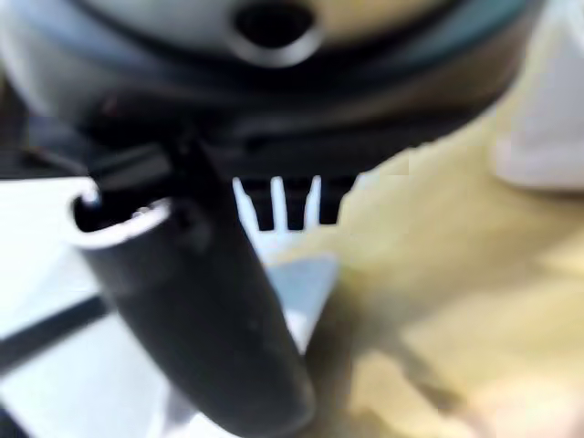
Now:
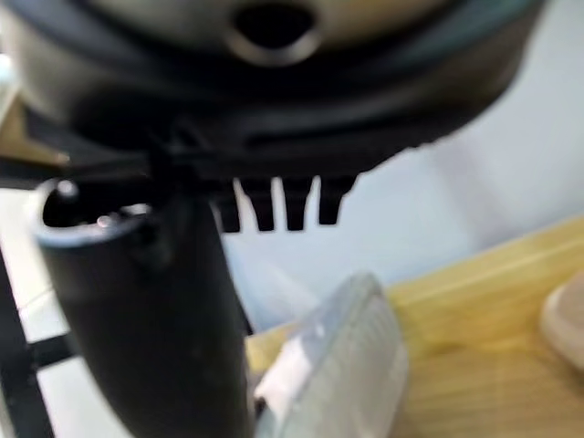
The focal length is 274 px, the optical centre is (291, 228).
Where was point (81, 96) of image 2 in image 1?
on the gripper
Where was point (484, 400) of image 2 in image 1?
[491, 254]
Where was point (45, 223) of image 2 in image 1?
on the gripper
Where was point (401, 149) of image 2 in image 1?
on the gripper
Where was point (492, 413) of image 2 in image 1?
[504, 260]
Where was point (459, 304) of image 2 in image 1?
[440, 186]
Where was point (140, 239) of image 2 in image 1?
on the gripper
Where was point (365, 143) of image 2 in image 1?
on the gripper
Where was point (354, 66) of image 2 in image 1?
on the gripper
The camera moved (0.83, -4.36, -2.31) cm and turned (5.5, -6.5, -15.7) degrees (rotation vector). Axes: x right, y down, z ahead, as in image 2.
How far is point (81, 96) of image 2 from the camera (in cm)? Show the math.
Match in image 1: it moves with the camera, so can't triangulate
Estimated depth ≈ 4.5 cm
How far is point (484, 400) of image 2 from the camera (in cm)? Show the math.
Match in image 1: (491, 254)
Lens distortion: small
Without the rotation = (491, 254) rotated by (-5.5, 6.5, 15.7) degrees = (528, 349)
Shift in y = 349 − 400 = -51 px
Pixels from centre = 349 − 228 = 121 px
Depth = (focal length × move down − pixels from centre × move ahead) / shift = (274 × (-4.36) − 121 × (-2.31)) / (-51) = (-1194.64 − (-279.51)) / (-51) = -915.13 / (-51) = 17.9 cm
